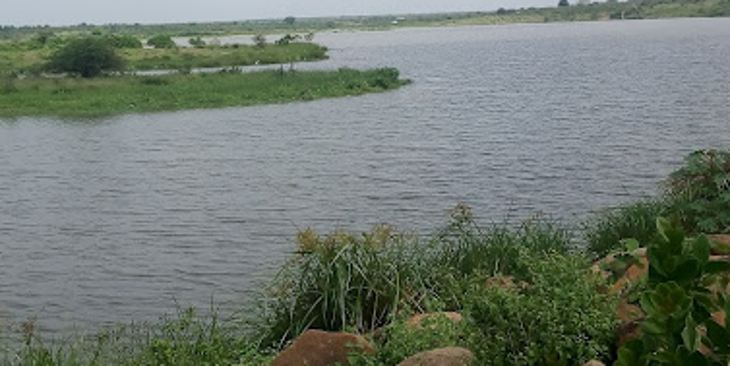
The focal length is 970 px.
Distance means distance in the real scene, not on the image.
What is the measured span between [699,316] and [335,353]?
10.1ft

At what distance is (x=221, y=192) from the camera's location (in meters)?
20.5

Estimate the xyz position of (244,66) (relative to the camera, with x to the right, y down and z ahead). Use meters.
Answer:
(-7.78, -7.53, 62.62)

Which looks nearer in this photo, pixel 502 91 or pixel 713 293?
pixel 713 293

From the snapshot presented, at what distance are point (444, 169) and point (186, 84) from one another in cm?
2611

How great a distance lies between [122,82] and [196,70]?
10269 millimetres

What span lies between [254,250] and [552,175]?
7.93 metres

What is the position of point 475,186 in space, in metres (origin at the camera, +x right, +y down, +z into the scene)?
(2.23, 0.07, 19.73)

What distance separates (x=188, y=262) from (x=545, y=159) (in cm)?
1073

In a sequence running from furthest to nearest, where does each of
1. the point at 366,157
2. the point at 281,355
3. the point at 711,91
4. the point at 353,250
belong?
the point at 711,91 → the point at 366,157 → the point at 353,250 → the point at 281,355

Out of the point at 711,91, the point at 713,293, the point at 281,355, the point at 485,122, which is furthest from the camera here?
the point at 711,91

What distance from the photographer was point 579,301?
16.9 ft

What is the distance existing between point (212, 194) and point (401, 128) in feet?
36.2

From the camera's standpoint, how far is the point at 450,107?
1452 inches

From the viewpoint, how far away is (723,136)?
2440 cm

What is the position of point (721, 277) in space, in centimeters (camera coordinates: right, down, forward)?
(130, 35, 359)

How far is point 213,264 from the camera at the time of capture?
14.6m

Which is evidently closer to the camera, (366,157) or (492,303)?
(492,303)

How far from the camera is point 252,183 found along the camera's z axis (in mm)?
21457

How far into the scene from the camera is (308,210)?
18.1 m

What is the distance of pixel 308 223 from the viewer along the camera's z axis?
666 inches

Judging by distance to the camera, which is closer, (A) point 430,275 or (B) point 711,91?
(A) point 430,275

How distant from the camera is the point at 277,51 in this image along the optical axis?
72418 mm
